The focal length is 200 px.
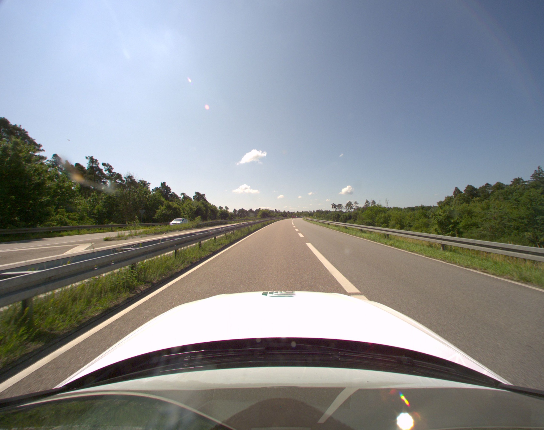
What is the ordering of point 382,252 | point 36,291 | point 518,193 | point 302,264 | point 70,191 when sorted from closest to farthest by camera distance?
point 36,291
point 302,264
point 382,252
point 70,191
point 518,193

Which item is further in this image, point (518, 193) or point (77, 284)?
point (518, 193)

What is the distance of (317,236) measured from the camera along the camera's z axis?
592 inches

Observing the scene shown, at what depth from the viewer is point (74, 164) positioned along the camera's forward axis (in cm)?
5625

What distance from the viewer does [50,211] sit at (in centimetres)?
1869

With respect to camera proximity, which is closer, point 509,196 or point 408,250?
point 408,250

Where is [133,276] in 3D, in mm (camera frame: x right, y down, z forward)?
(-3098, 1339, 4418)

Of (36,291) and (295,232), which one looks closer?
(36,291)

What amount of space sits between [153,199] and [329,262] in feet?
183

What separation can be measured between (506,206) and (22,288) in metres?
55.4

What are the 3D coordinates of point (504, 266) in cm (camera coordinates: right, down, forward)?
(578, 132, 515)

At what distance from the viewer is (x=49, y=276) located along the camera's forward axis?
2790mm

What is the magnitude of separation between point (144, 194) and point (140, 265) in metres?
52.6

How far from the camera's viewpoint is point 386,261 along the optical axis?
657 cm

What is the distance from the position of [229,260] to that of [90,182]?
6632cm

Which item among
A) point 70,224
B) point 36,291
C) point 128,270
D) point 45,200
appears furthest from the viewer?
point 70,224

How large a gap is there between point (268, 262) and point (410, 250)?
6069 mm

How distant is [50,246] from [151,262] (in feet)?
32.0

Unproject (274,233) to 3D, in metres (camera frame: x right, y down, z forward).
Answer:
(-0.11, 1.66, 17.69)

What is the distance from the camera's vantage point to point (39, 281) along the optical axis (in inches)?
108

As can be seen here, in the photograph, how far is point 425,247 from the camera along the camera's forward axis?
8077 millimetres

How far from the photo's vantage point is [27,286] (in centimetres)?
257

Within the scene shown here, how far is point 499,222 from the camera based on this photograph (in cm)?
2933
